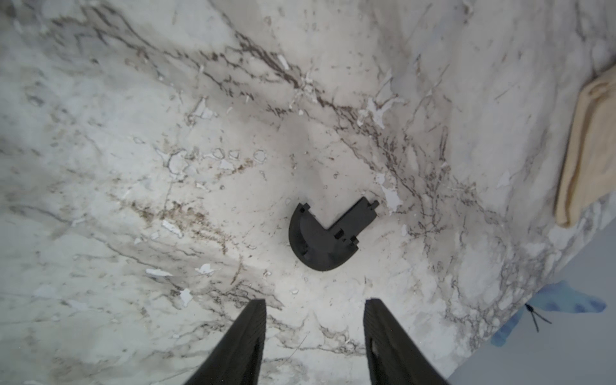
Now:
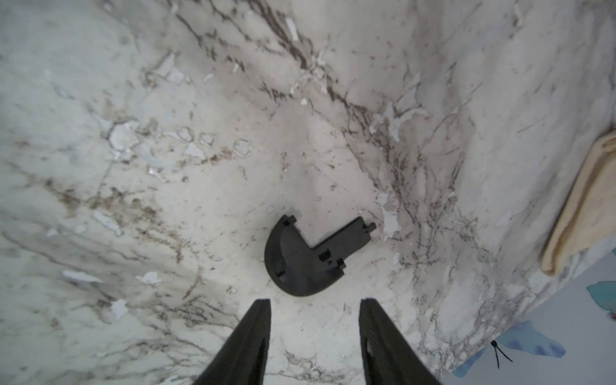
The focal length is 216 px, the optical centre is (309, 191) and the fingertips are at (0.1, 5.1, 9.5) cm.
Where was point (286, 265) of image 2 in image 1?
[308, 246]
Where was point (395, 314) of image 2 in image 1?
[415, 283]
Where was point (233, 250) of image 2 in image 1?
[264, 239]
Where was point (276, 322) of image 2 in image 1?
[307, 299]
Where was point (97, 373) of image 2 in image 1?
[174, 352]
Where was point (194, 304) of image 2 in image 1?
[240, 288]
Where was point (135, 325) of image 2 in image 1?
[198, 309]
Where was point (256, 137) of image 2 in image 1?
[269, 146]
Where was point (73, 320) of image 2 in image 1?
[155, 308]
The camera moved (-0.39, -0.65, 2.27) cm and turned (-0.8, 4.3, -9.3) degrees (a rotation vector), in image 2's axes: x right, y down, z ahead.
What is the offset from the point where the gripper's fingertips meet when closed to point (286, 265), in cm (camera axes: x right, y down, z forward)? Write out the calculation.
Same point in image 1: (308, 246)
Lens distortion: small
Corrected for the turn = (308, 246) rotated by (0.8, -4.3, 9.3) degrees = (283, 241)
Parallax in y = 241 - 265 = -24 px
Pixels from centre = 241 - 191 = 50 px
Depth = (focal length · move down - pixels from centre · move ahead) / parallax = (216 · (-0.65) - 50 · 2.27) / (-24) = (-140.4 - 113.5) / (-24) = -253.9 / (-24) = 10.6 cm
Right of the camera ≈ -1.1 cm
Down from the camera ≈ 3.4 cm
From the fingertips = (right, down, depth) - fingertips = (-1.1, 3.4, 10.6) - (0.1, 5.1, 9.5) = (-1.2, -1.7, 1.1) cm
Would the fingertips close on that exact spot? no
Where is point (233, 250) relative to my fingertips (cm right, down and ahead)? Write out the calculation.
Same point in image 1: (264, 239)
Lens distortion: small
Corrected for the turn = (264, 239) rotated by (0.8, -4.3, 9.3) degrees = (240, 227)
Parallax in y = 227 - 250 = -23 px
Pixels from centre = 227 - 191 = 36 px
Depth = (focal length · move down - pixels from centre · move ahead) / parallax = (216 · (-0.65) - 36 · 2.27) / (-23) = (-140.4 - 81.72) / (-23) = -222.12 / (-23) = 9.7 cm
Right of the camera = (x - centre x) · depth / focal length = (233 - 309) · 9.7 / 216 = -3.4 cm
Down from the camera = (y - centre y) · depth / focal length = (250 - 191) · 9.7 / 216 = 2.6 cm
From the fingertips = (right, down, depth) - fingertips = (-3.4, 2.6, 9.7) - (0.1, 5.1, 9.5) = (-3.5, -2.5, 0.2) cm
Would the fingertips close on that exact spot? no
